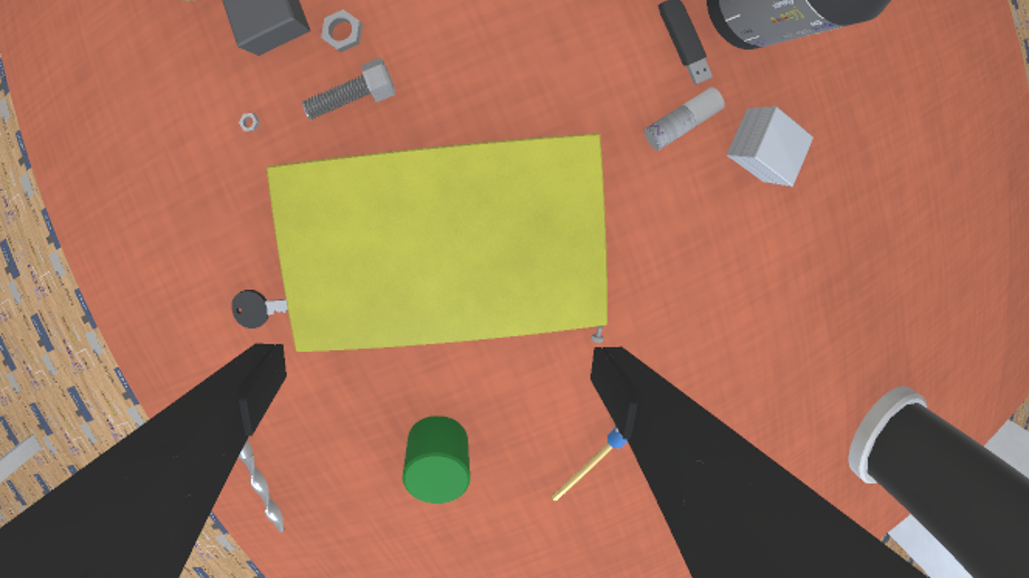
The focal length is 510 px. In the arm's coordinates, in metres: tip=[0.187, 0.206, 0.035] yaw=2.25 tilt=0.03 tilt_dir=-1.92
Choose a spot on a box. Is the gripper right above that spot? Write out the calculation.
Box: pixel (442, 242)
Spot straight below the gripper: (443, 265)
Error right in the image ≈ -0.001 m
Error up in the image ≈ 0.012 m
Image right, in the arm's axes = (cos(yaw), sin(yaw)) = (cos(2.25), sin(2.25)) = (-0.628, 0.778)
Image up, in the arm's axes = (-sin(yaw), cos(yaw)) = (-0.778, -0.628)
Move = error right × image right + error up × image up = -0.001 × (-0.628, 0.778) + 0.012 × (-0.778, -0.628) = (-0.009, -0.008) m
Goal = tip + move = (0.187, 0.206) + (-0.009, -0.008) = (0.178, 0.198) m
Length of the move = √((-0.009)² + (-0.008)²) = 0.012 m
Lined up (within 0.02 m)? 0.012 < 0.02, so yes
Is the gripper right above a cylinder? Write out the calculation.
Cylinder: pixel (437, 461)
Spot straight below the gripper: (443, 265)
Error right in the image ≈ -0.002 m
Error up in the image ≈ -0.105 m
Image right, in the arm's axes = (cos(yaw), sin(yaw)) = (cos(2.25), sin(2.25)) = (-0.628, 0.778)
Image up, in the arm's axes = (-sin(yaw), cos(yaw)) = (-0.778, -0.628)
Move = error right × image right + error up × image up = -0.002 × (-0.628, 0.778) + (-0.105) × (-0.778, -0.628) = (0.083, 0.064) m
Goal = tip + move = (0.187, 0.206) + (0.083, 0.064) = (0.270, 0.270) m
Length of the move = √(0.083² + 0.064²) = 0.105 m
Lined up (within 0.02 m)? 0.105 ≥ 0.02, so no
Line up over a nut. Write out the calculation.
Nut: pixel (244, 121)
Spot straight below the gripper: (443, 265)
Error right in the image ≈ -0.112 m
Error up in the image ≈ 0.074 m
Image right, in the arm's axes = (cos(yaw), sin(yaw)) = (cos(2.25), sin(2.25)) = (-0.628, 0.778)
Image up, in the arm's axes = (-sin(yaw), cos(yaw)) = (-0.778, -0.628)
Move = error right × image right + error up × image up = -0.112 × (-0.628, 0.778) + 0.074 × (-0.778, -0.628) = (0.013, -0.134) m
Goal = tip + move = (0.187, 0.206) + (0.013, -0.134) = (0.200, 0.072) m
Length of the move = √(0.013² + (-0.134)²) = 0.135 m
Already lined up (within 0.02 m)? 0.135 ≥ 0.02, so no
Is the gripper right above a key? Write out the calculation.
Key: pixel (254, 309)
Spot straight below the gripper: (443, 265)
Error right in the image ≈ -0.110 m
Error up in the image ≈ -0.034 m
Image right, in the arm's axes = (cos(yaw), sin(yaw)) = (cos(2.25), sin(2.25)) = (-0.628, 0.778)
Image up, in the arm's axes = (-sin(yaw), cos(yaw)) = (-0.778, -0.628)
Move = error right × image right + error up × image up = -0.110 × (-0.628, 0.778) + (-0.034) × (-0.778, -0.628) = (0.096, -0.064) m
Goal = tip + move = (0.187, 0.206) + (0.096, -0.064) = (0.283, 0.142) m
Length of the move = √(0.096² + (-0.064)²) = 0.115 m
Lined up (within 0.02 m)? 0.115 ≥ 0.02, so no
